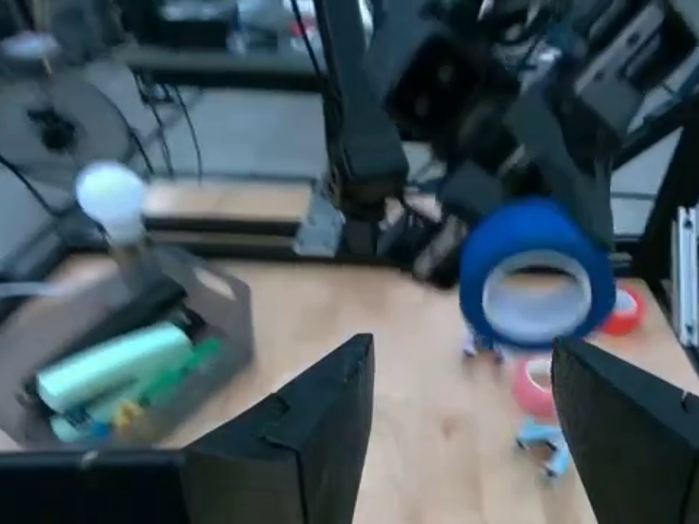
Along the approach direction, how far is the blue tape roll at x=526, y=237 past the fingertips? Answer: 66 millimetres or so.
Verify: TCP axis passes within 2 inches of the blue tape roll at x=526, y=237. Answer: Yes.
